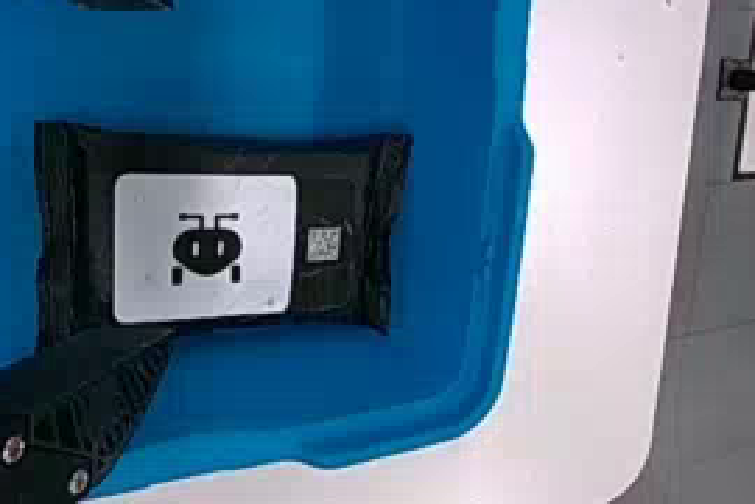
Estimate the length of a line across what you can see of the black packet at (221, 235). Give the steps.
True span ≈ 13.3 cm
Edge pixels: (43, 235), (390, 235)
Span in pixels = 390 - 43 = 347 px
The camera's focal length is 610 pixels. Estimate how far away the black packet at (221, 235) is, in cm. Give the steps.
Distance = focal length · true span / span in pixels = 610 · 13.3 / 347 = 23.4 cm
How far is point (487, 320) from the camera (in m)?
0.24
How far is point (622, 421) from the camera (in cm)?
38.1
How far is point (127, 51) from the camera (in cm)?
22.9
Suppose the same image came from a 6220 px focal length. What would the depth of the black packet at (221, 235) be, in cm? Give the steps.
Distance = focal length · true span / span in pixels = 6220 · 13.3 / 347 = 238.4 cm
